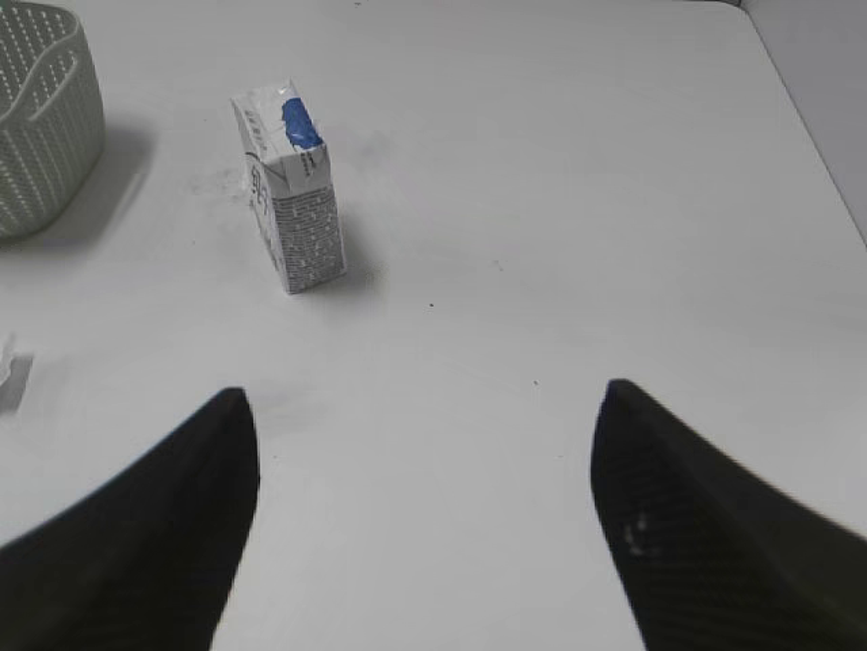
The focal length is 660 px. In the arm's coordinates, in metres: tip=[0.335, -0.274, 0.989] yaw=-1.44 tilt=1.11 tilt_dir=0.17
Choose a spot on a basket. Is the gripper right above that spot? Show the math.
Basket: pixel (52, 121)
Where the gripper would land: below the picture
Gap right in the picture ≈ -0.229 m
Gap up in the picture ≈ 0.283 m
Picture right, in the arm's axes = (cos(yaw), sin(yaw)) = (cos(-1.44), sin(-1.44)) = (0.130, -0.991)
Picture up, in the arm's axes = (-sin(yaw), cos(yaw)) = (0.991, 0.130)
Move = gap right × picture right + gap up × picture up = -0.229 × (0.130, -0.991) + 0.283 × (0.991, 0.130) = (0.251, 0.264) m
Target = tip + move = (0.335, -0.274) + (0.251, 0.264) = (0.586, -0.010) m
Distance to move = √(0.251² + 0.264²) = 0.364 m
Lined up (within 0.02 m)? 0.364 ≥ 0.02, so no
